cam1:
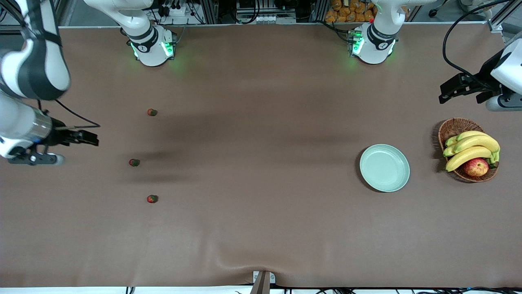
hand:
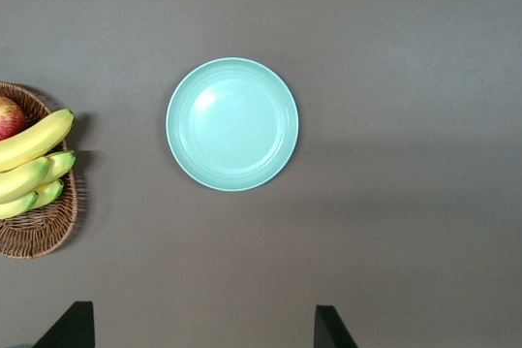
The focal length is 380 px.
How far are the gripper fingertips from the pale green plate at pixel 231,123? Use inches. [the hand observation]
Approx. 17.4 inches.
